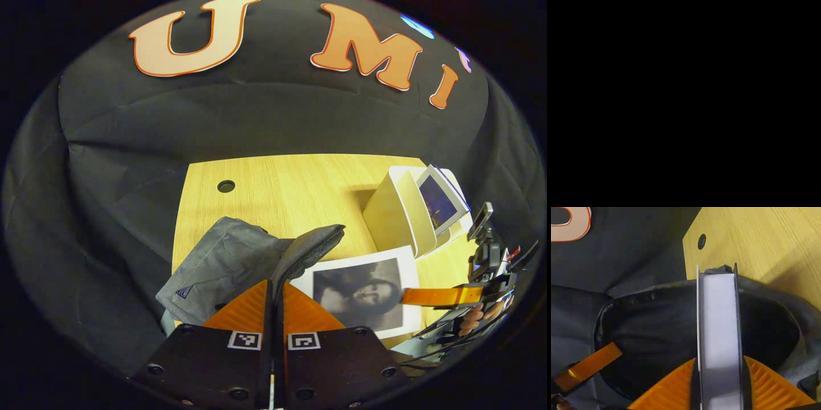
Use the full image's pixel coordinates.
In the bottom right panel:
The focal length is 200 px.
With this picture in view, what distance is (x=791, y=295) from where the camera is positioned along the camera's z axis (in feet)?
1.002

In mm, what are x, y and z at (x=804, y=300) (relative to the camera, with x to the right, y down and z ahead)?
(191, -9, 284)

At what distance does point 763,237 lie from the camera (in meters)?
0.376

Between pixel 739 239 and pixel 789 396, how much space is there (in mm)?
454

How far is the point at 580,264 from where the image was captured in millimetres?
833

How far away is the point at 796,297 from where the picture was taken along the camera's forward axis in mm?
298

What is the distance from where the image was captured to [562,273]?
2.817ft

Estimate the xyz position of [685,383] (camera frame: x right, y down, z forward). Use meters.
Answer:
(-0.002, 0.052, 0.115)

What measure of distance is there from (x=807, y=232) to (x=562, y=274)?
103.8cm

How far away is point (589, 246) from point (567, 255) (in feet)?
0.415

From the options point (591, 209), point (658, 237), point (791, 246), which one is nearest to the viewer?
point (791, 246)

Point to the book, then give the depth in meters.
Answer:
[719,343], 0.147 meters

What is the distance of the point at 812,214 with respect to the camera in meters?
0.251

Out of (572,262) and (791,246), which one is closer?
(791,246)

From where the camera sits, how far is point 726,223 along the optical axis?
1.662ft

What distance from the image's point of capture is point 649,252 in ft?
2.859

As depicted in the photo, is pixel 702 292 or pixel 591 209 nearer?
pixel 702 292

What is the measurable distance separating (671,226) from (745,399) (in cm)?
76.9
